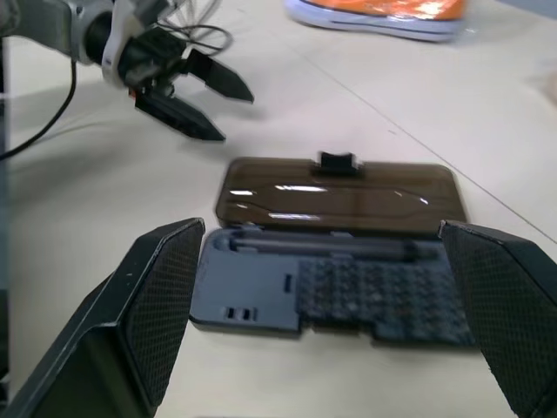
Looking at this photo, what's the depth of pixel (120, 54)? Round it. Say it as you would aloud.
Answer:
twenty-eight centimetres
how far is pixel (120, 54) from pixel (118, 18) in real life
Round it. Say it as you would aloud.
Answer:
three centimetres
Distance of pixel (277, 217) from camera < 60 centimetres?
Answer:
yes
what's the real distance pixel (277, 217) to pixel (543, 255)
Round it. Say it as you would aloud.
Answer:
twenty-three centimetres
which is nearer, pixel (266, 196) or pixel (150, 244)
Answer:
pixel (150, 244)
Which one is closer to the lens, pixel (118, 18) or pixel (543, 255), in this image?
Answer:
pixel (543, 255)
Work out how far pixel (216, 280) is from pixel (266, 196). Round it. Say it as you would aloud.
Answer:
nine centimetres
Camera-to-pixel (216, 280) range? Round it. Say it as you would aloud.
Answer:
twenty-five centimetres
